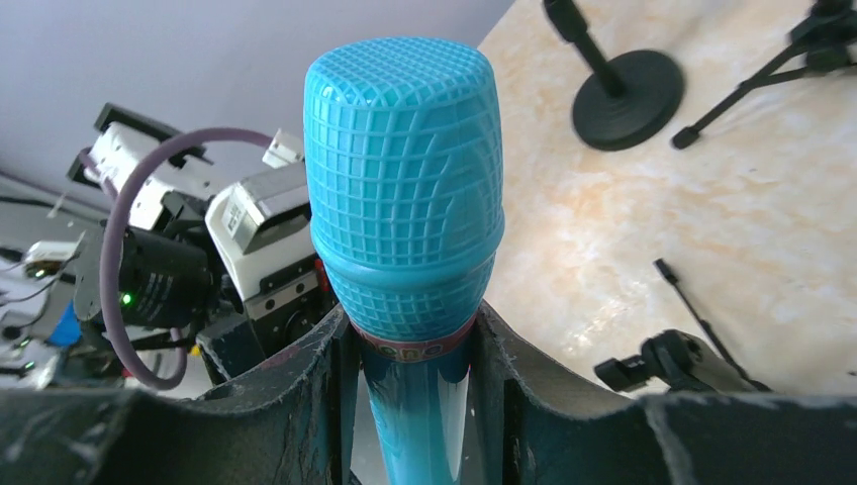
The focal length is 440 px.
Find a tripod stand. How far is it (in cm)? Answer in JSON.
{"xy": [823, 35], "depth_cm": 28.1}
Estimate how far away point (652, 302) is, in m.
0.357
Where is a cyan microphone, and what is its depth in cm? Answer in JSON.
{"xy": [402, 140], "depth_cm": 7.3}
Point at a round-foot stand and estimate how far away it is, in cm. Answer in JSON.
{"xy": [616, 121], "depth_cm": 42.4}
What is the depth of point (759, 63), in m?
0.365
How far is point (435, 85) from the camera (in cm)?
7.1
